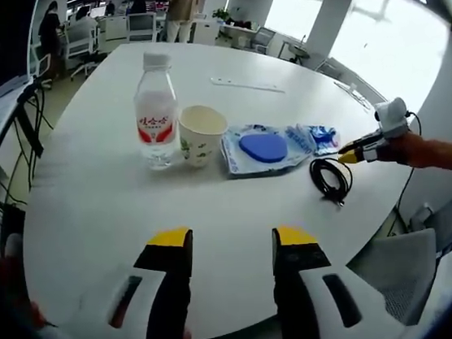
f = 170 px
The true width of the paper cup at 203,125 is 5.9 centimetres.
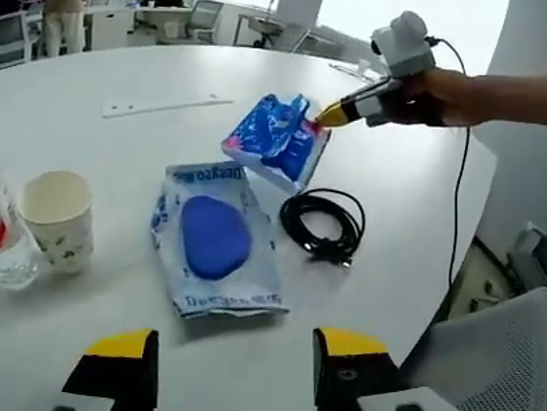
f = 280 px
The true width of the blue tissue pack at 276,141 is 10.2 centimetres.
